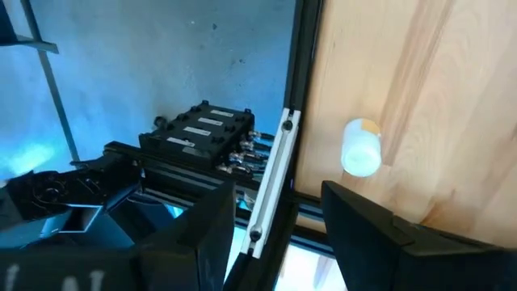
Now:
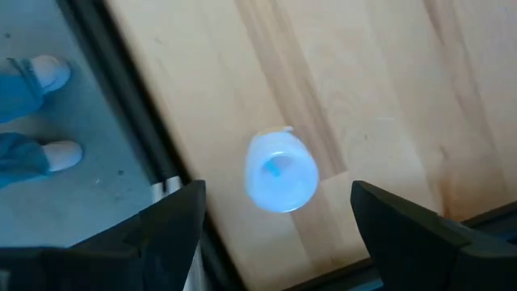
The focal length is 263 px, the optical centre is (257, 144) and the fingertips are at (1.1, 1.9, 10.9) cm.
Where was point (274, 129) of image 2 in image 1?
[370, 128]
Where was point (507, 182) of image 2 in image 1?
[473, 228]
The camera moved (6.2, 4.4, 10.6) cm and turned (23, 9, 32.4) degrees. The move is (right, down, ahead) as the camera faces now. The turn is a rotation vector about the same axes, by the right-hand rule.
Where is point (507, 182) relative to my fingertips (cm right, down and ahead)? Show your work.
Match in image 1: (473, 228)
Lens distortion: small
With the camera's turn undone = (473, 228) rotated by (-23, -9, -32.4) degrees = (471, 210)
Parallax in x = 471 - 507 = -36 px
Pixels from centre = 471 - 257 = 214 px
Depth = (focal length · move right - pixels from centre · move ahead) / parallax = (263 · 6.2 - 214 · 10.6) / (-36) = (1630.6 - 2268.4) / (-36) = -637.8 / (-36) = 17.7 cm
Right of the camera ≈ 17.1 cm
Down from the camera ≈ 2.6 cm
From the fingertips = (right, down, depth) - fingertips = (17.1, 2.6, 17.7) - (1.1, 1.9, 10.9) = (16.0, 0.7, 6.8) cm
Between the fingers? no
